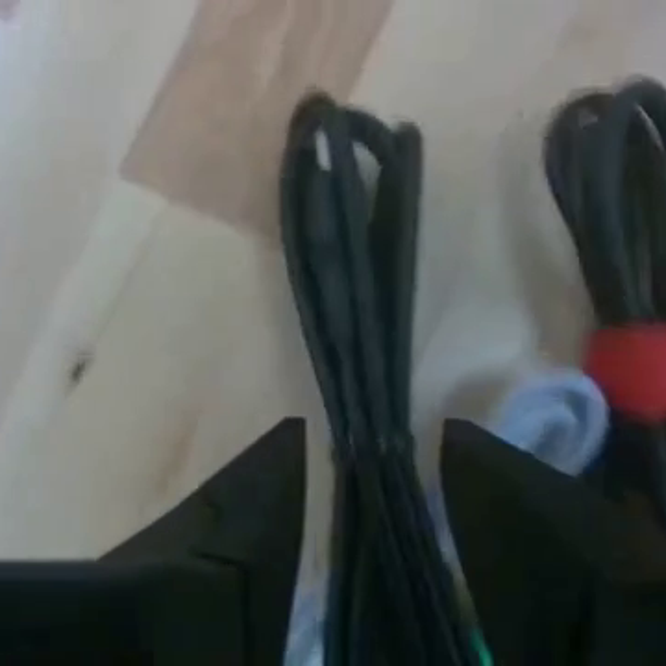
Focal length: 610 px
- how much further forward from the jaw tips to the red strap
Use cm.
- 2.3 cm
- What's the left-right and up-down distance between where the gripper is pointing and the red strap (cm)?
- Right: 6.0 cm, then up: 0.6 cm
